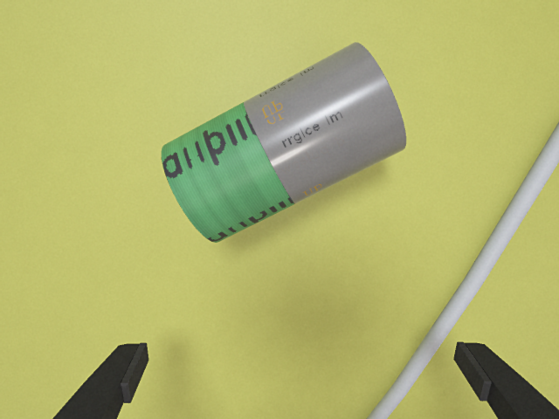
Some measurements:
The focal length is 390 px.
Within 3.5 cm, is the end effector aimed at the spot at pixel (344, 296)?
Yes

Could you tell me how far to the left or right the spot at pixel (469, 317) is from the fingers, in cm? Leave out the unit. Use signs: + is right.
+7.1

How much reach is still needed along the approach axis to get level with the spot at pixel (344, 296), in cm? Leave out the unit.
3.5

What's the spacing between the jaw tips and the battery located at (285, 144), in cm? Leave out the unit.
6.3

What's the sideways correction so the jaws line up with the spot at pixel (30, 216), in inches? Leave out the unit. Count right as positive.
-3.6

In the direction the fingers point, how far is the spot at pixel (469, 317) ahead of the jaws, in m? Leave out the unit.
0.037

